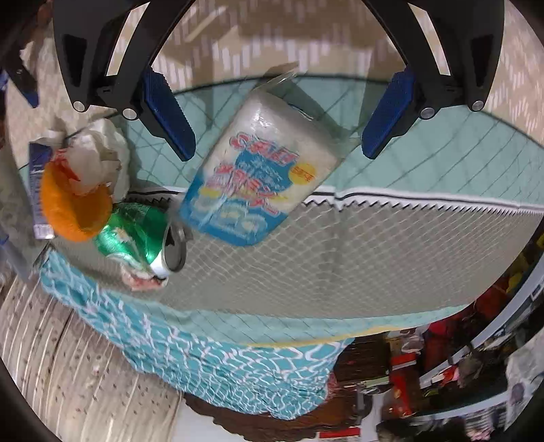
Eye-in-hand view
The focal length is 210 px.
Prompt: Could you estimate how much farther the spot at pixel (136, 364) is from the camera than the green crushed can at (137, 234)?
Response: 76.4 cm

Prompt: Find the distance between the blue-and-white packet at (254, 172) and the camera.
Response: 11.3 cm

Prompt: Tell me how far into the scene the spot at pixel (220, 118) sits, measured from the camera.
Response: 13.2 cm

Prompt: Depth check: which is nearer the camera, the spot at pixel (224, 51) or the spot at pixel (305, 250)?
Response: The spot at pixel (224, 51)

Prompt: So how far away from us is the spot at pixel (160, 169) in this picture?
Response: 16.1 cm

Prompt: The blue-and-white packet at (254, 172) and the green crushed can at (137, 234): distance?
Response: 11.9 cm

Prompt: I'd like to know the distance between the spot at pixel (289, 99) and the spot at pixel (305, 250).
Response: 13.5 cm

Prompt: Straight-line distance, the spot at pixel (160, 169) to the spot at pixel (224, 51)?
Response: 11.2 cm

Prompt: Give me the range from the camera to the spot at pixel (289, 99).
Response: 11.9 cm

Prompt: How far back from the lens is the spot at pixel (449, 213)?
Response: 15.0 cm

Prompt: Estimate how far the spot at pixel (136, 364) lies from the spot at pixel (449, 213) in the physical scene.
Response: 173.5 cm

